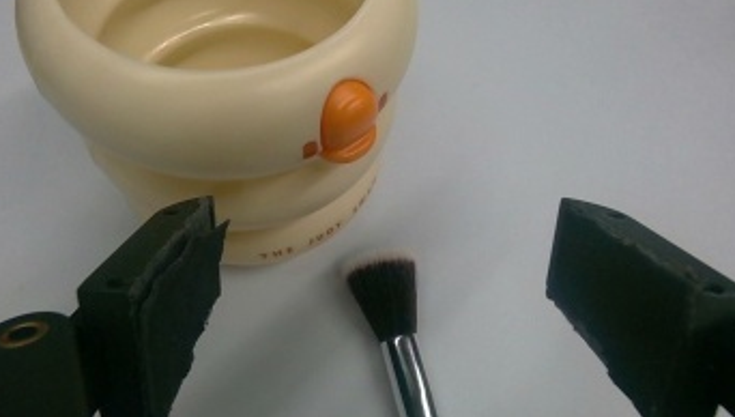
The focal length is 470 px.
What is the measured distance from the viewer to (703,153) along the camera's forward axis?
0.235 meters

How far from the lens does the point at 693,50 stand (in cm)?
26.6

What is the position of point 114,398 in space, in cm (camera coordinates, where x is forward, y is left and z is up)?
(6.7, 3.7, -2.8)

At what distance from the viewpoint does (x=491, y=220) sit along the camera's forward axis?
20.5cm

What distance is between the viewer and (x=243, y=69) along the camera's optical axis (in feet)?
0.318

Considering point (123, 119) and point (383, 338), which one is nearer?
point (123, 119)

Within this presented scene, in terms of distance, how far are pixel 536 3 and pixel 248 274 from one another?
22.0cm

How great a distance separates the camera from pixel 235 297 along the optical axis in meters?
0.176

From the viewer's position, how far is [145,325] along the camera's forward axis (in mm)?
65

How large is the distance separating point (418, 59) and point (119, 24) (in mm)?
142

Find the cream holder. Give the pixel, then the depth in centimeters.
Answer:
(222, 99), 9.6 centimeters

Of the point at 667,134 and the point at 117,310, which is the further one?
the point at 667,134

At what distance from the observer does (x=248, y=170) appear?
109 millimetres

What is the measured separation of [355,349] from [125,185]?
100 millimetres

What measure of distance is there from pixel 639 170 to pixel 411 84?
0.378 feet

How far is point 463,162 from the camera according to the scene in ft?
0.706

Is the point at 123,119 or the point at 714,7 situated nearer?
the point at 123,119

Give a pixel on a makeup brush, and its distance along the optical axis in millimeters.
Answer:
[394, 334], 166 millimeters

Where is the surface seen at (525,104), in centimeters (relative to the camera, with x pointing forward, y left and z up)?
(23.5, -7.8, 5.2)
